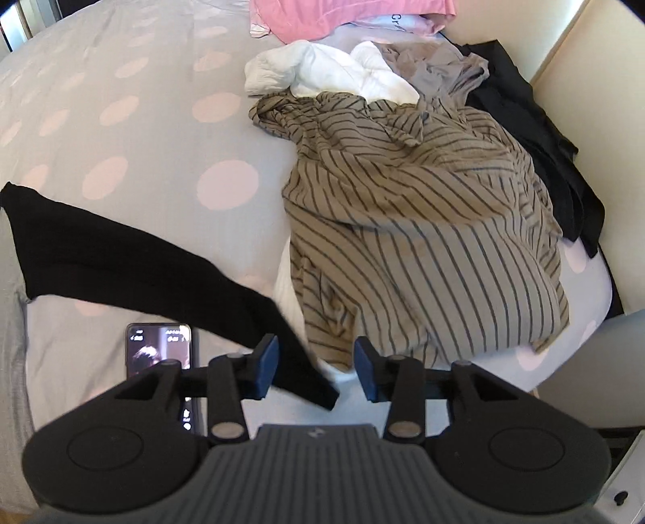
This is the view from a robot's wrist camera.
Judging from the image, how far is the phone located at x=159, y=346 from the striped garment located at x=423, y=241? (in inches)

Straight line: 9.5 in.

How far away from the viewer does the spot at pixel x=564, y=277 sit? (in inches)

I'd estimate 13.0 in.

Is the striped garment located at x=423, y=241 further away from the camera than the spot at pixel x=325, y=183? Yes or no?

No.

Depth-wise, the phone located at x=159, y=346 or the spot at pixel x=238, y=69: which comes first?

The phone located at x=159, y=346, by the look of it.

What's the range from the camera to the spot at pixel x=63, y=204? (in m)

I'd say 0.286 m.

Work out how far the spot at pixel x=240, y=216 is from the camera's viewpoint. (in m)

0.311 m or so.

